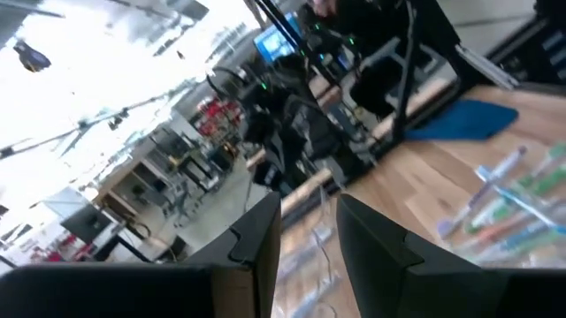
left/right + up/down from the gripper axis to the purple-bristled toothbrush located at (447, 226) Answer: Right 24.9 cm; down 19.9 cm.
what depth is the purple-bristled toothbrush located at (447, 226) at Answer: 45.6 cm.
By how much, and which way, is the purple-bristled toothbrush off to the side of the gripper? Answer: Right 24.9 cm.
